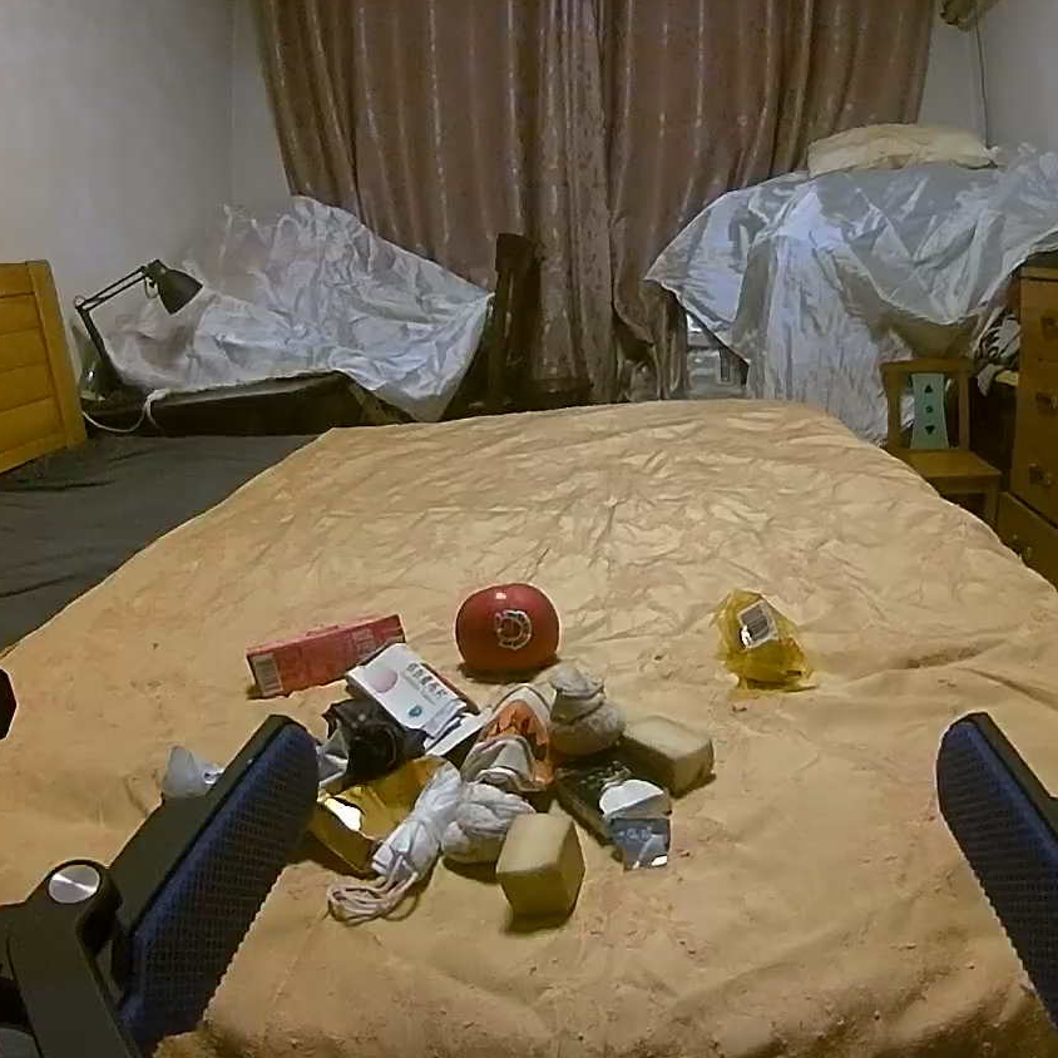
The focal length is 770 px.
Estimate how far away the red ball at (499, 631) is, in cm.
58.7
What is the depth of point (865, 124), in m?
2.571
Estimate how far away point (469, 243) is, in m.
2.681
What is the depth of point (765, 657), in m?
0.535
